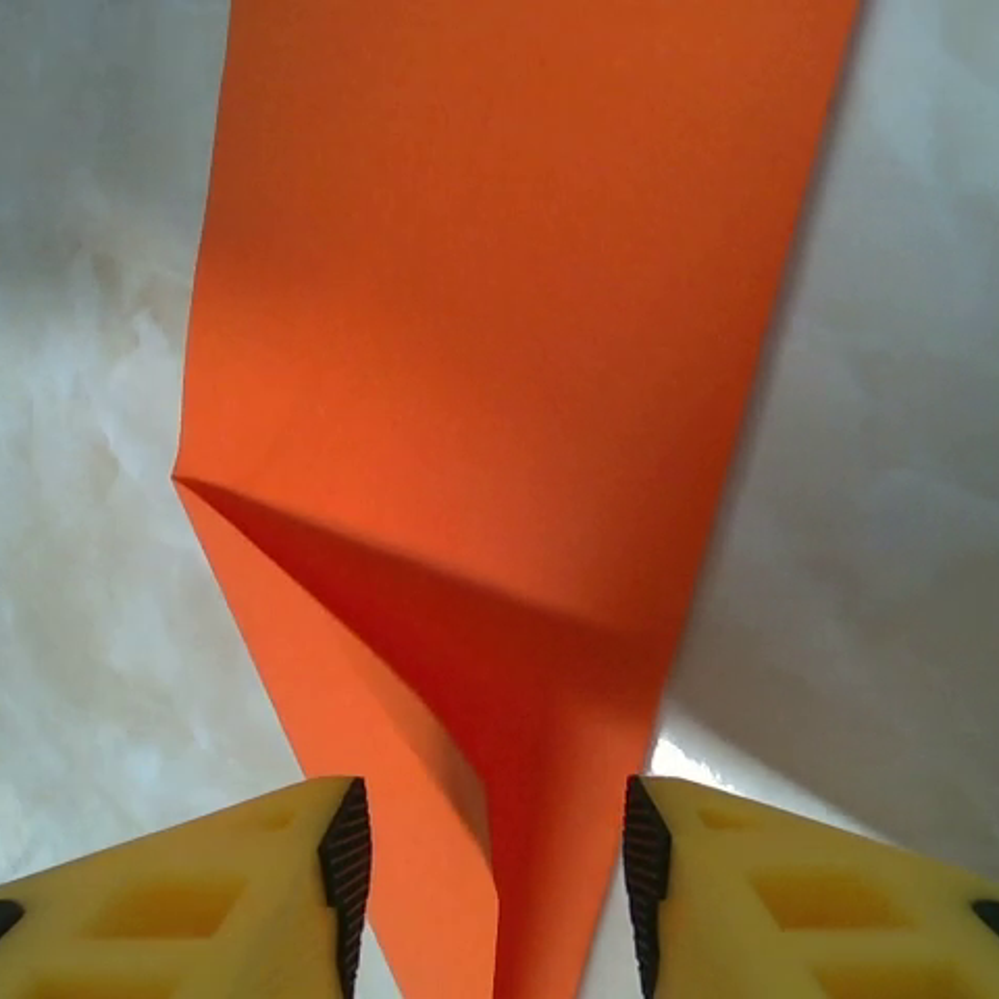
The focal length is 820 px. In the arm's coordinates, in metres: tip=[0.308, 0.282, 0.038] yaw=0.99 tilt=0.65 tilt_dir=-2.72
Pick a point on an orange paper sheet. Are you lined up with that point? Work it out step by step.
Orange paper sheet: pixel (500, 223)
Where the gripper would land, going straight down: (597, 740)
Gap right in the image ≈ -0.014 m
Gap up in the image ≈ 0.072 m
Image right, in the arm's axes = (cos(yaw), sin(yaw)) = (cos(0.99), sin(0.99)) = (0.549, 0.836)
Image up, in the arm's axes = (-sin(yaw), cos(yaw)) = (-0.836, 0.549)
Move = gap right × image right + gap up × image up = -0.014 × (0.549, 0.836) + 0.072 × (-0.836, 0.549) = (-0.068, 0.028) m
Target = tip + move = (0.308, 0.282) + (-0.068, 0.028) = (0.240, 0.310) m
Distance to move = √((-0.068)² + 0.028²) = 0.074 m
Lined up (within 0.02 m)? 0.074 ≥ 0.02, so no
